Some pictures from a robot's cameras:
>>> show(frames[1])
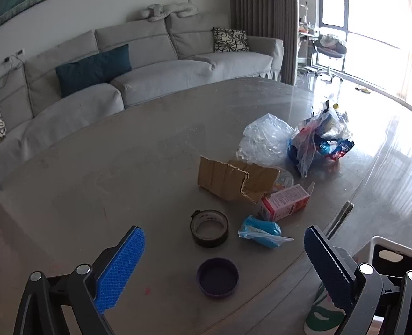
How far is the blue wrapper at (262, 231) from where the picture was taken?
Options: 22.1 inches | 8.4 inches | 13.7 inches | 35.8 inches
8.4 inches
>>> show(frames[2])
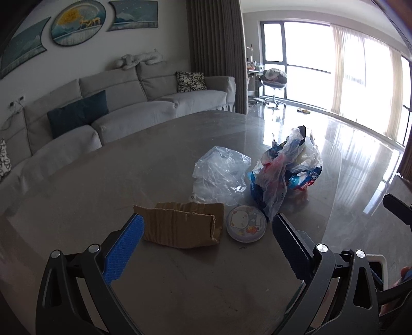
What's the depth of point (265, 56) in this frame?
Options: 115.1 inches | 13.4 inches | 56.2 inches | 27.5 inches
115.1 inches
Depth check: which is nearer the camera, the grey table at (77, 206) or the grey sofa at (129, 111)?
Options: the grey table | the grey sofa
the grey table
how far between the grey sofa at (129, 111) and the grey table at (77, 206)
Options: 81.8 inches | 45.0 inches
45.0 inches
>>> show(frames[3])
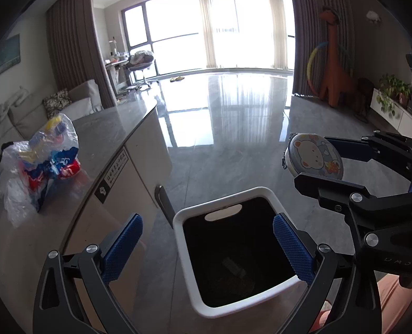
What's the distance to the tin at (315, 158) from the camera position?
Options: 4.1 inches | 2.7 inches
4.1 inches
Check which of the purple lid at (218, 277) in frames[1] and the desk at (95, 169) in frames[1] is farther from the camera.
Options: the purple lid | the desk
the desk
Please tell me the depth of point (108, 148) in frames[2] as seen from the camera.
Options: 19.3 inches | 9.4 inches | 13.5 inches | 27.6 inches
19.3 inches
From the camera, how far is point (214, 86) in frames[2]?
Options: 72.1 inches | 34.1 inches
72.1 inches
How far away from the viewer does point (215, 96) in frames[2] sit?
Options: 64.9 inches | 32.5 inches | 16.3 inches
64.9 inches
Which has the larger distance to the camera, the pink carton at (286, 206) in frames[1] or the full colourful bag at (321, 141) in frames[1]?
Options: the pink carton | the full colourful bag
the full colourful bag
